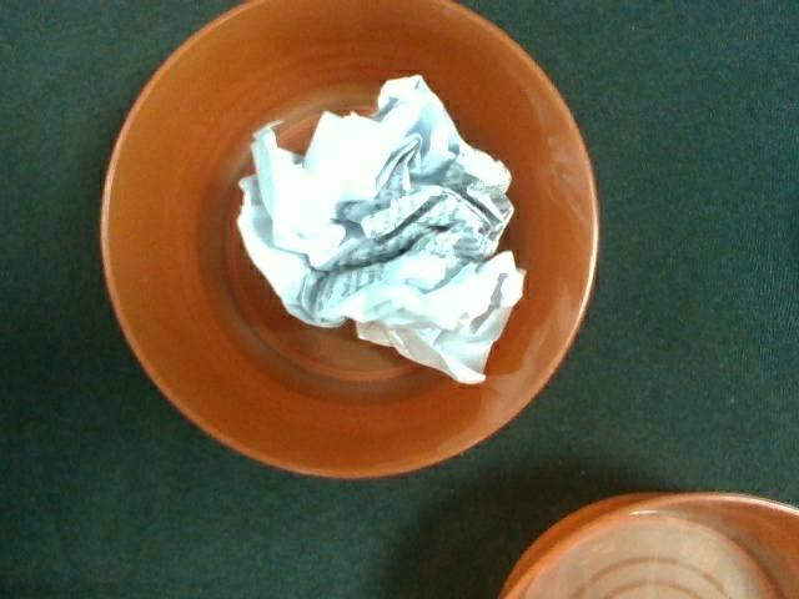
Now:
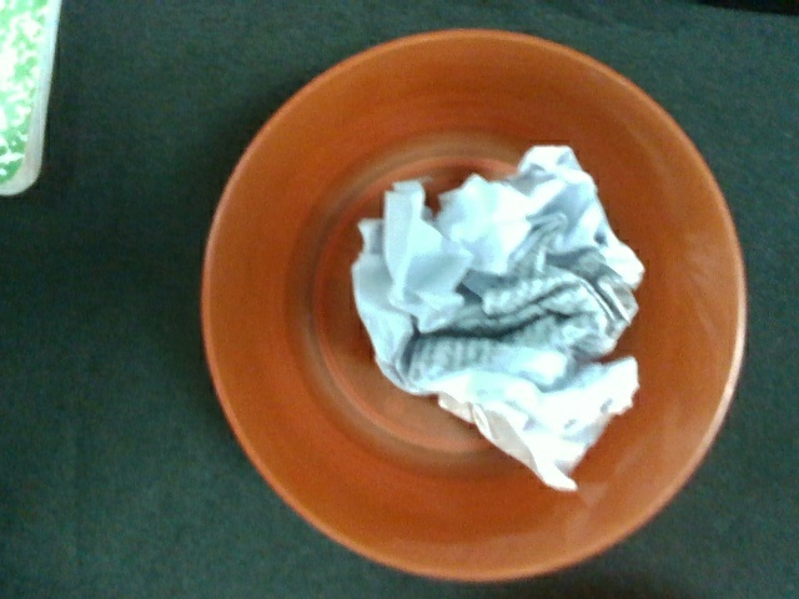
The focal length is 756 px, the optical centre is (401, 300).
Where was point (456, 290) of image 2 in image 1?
[335, 221]
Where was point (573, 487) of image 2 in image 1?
[483, 378]
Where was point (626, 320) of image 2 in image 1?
[502, 221]
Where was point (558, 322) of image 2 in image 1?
[437, 234]
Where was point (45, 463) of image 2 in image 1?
[15, 468]
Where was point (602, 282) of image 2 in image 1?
[470, 190]
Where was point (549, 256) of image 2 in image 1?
[418, 176]
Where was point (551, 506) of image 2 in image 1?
[475, 403]
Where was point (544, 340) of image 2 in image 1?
[422, 249]
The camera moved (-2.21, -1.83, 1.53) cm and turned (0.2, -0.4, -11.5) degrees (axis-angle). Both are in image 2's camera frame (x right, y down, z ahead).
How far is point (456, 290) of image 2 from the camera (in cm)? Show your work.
Match in image 1: (335, 221)
Lens distortion: small
With the camera's turn undone = (335, 221) rotated by (-0.2, 0.4, 11.5) degrees = (357, 213)
Shift in x = 357 - 456 = -99 px
Pixels from centre = 357 - 401 = -44 px
Depth = (focal length × move right - pixels from centre × move ahead) / shift = (756 × (-2.21) - (-44) × 1.53) / (-99) = (-1670.76 - (-67.32)) / (-99) = -1603.44 / (-99) = 16.2 cm
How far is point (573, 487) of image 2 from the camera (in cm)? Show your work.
Match in image 1: (483, 378)
Lens distortion: small
With the camera's turn undone = (483, 378) rotated by (-0.2, 0.4, 11.5) degrees = (471, 396)
Shift in x = 471 - 573 = -102 px
Pixels from centre = 471 - 401 = 70 px
Depth = (focal length × move right - pixels from centre × move ahead) / shift = (756 × (-2.21) - 70 × 1.53) / (-102) = (-1670.76 - 107.1) / (-102) = -1777.86 / (-102) = 17.4 cm
